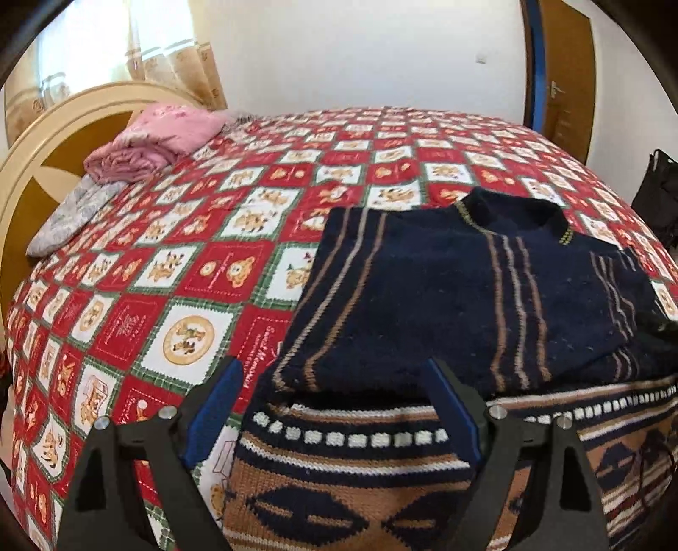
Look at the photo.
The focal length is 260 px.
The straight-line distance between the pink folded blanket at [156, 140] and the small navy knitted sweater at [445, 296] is 100.9 centimeters.
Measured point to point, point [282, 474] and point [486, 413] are 11.3 centimeters apart.
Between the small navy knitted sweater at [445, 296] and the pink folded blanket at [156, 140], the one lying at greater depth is the pink folded blanket.
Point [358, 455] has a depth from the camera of 12.2 centimeters.
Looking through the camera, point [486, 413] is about 6.8 centimeters away.
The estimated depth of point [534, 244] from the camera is 19.8 centimeters.
